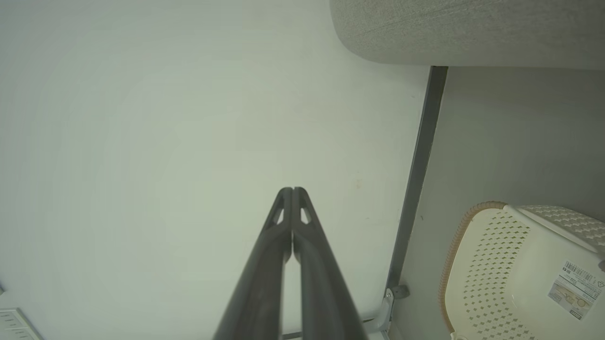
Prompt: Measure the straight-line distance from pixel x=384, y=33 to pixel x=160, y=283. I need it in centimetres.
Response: Approx. 85.1 cm

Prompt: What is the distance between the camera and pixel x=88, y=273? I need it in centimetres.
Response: Approx. 64.7 cm

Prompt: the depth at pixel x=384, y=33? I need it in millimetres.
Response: Approx. 265 mm

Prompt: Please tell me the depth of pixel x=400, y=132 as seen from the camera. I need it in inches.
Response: Approx. 24.3 in

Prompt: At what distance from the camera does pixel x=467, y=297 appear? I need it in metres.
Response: Approx. 0.464 m

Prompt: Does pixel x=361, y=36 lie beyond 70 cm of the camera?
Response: No

